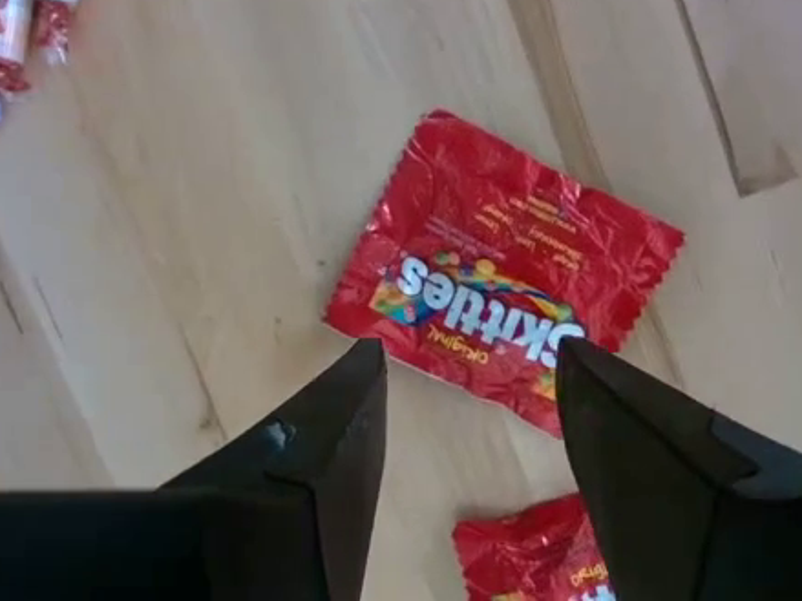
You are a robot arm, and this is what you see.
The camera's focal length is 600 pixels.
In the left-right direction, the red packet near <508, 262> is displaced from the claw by 1.2 cm to the right.
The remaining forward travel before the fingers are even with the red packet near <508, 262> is 6.7 cm.
